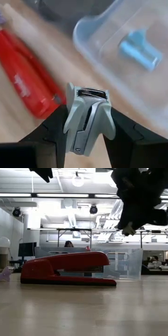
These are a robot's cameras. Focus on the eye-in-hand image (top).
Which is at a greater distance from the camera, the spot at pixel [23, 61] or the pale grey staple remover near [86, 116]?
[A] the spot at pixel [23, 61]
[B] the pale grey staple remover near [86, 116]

[A] the spot at pixel [23, 61]

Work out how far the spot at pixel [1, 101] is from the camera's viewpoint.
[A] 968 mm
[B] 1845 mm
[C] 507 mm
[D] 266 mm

[D] 266 mm

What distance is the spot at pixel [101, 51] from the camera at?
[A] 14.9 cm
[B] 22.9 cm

[B] 22.9 cm

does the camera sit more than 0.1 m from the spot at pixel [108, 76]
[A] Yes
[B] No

[A] Yes

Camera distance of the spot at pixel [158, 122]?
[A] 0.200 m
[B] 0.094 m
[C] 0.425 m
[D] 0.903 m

[A] 0.200 m

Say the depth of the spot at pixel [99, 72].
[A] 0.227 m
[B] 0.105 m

[A] 0.227 m

